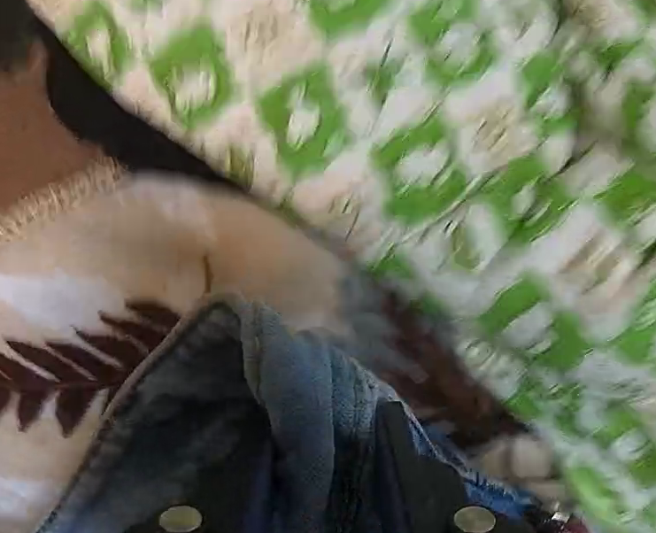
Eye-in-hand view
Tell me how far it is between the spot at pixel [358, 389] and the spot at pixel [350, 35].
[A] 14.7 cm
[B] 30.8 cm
A
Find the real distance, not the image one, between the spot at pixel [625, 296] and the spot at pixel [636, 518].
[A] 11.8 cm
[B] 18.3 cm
A
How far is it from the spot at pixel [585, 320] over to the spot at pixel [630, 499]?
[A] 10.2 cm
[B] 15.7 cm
A
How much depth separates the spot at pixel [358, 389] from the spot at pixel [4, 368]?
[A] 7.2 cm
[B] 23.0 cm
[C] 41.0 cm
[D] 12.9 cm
A
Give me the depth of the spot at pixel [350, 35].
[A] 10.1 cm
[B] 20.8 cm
B
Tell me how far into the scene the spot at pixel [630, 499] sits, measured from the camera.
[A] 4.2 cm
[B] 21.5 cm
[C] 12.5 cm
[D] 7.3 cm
B
